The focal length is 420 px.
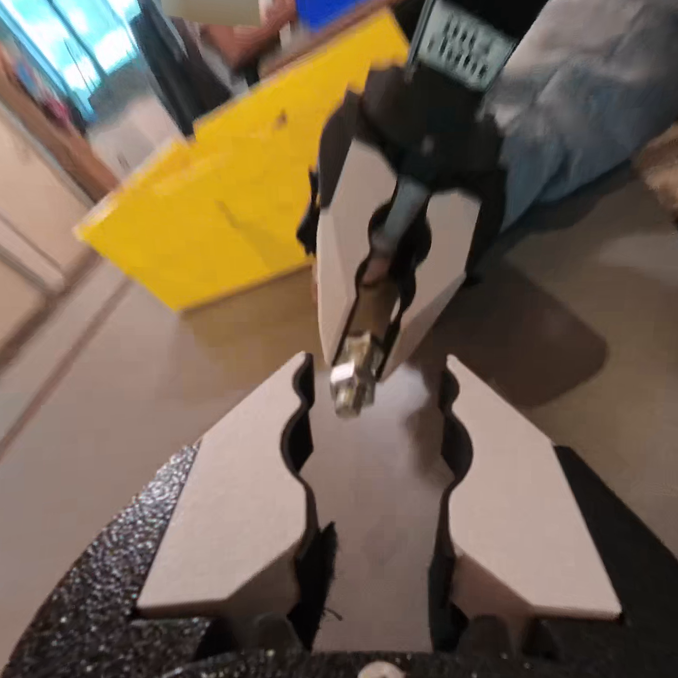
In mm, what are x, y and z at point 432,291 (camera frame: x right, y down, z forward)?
(42, -19, 182)

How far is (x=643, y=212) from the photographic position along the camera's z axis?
0.233m

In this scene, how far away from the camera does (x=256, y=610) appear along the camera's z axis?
6.2cm

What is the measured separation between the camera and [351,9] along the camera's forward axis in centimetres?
159.6

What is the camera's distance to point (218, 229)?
0.376 metres

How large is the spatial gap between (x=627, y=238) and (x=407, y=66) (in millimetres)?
146

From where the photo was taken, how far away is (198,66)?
1823 mm

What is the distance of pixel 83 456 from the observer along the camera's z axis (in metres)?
0.353

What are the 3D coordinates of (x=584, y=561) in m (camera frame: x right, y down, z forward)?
(0.041, 0.037, 0.060)

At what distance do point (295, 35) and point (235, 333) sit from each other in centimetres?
188.8

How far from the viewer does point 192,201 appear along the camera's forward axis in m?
0.358

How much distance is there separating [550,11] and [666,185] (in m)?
1.342

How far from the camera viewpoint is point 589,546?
0.063 metres

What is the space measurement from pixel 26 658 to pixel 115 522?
0.075 feet

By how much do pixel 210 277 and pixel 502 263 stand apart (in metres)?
0.272

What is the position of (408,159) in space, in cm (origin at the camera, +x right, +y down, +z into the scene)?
(3.5, -8.3, 21.2)

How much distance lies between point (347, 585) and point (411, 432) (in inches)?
3.02

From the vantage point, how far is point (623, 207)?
245 millimetres
